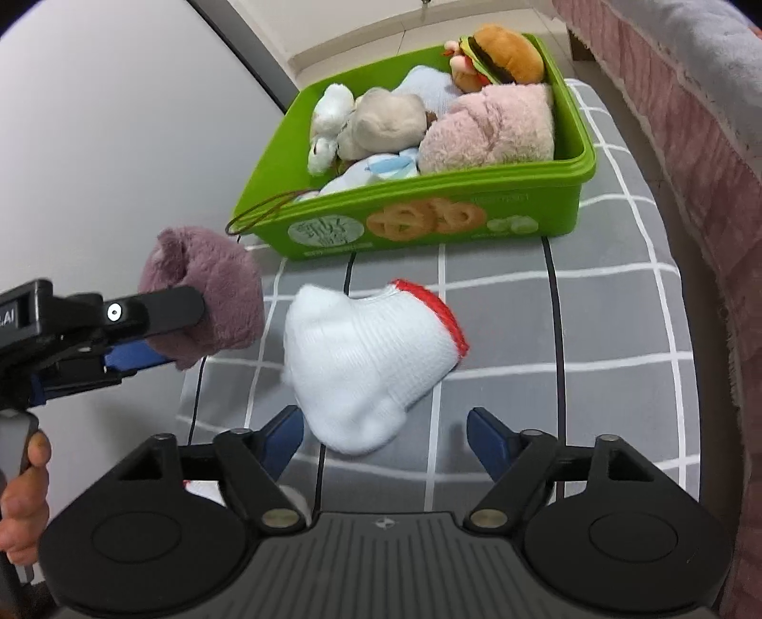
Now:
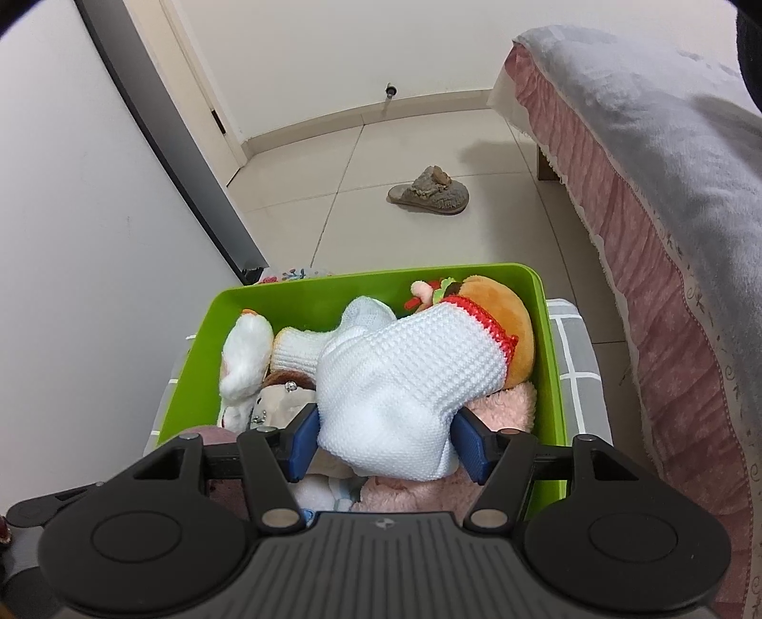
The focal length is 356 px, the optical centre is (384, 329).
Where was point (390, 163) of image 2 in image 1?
hidden
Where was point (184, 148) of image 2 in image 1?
[250, 39]
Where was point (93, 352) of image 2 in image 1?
[183, 183]
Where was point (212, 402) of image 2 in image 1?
[302, 156]
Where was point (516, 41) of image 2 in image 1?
out of view
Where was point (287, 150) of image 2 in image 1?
[334, 60]
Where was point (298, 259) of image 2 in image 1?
hidden
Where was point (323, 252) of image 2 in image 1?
hidden
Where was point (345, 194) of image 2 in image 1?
hidden
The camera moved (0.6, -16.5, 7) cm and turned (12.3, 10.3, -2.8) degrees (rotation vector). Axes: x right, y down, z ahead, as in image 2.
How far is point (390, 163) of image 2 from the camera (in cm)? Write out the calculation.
Same point in image 1: hidden, so can't triangulate
Depth: about 107.1 cm
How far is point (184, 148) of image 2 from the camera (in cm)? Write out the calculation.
Same point in image 1: (250, 39)
Lens distortion: too large to triangulate
Depth: about 46.0 cm
